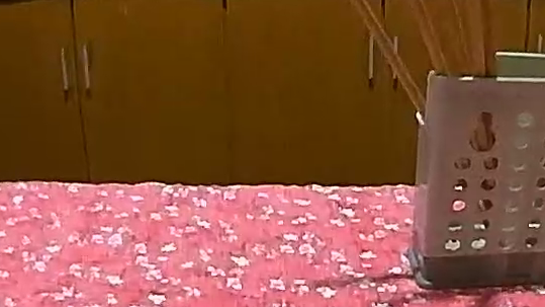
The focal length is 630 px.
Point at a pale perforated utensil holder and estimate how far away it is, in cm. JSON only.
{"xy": [516, 157], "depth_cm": 37.1}
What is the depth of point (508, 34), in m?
1.516
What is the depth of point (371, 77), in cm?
152.9
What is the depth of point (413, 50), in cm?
151.7
